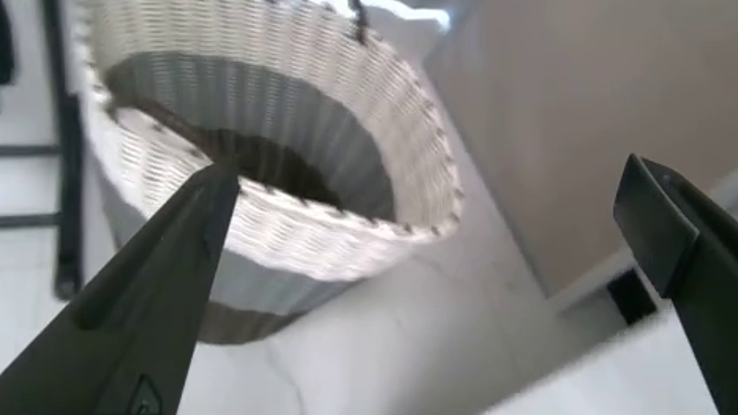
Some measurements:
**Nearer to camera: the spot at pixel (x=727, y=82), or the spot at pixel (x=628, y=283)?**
spot at pixel (x=727, y=82)

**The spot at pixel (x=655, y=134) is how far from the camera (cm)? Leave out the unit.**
93.0

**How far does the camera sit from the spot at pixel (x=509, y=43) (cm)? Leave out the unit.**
122.2

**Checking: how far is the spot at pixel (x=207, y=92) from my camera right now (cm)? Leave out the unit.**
79.1

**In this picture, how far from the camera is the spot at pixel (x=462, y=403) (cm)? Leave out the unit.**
91.1

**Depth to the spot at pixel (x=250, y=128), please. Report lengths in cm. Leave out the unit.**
85.0

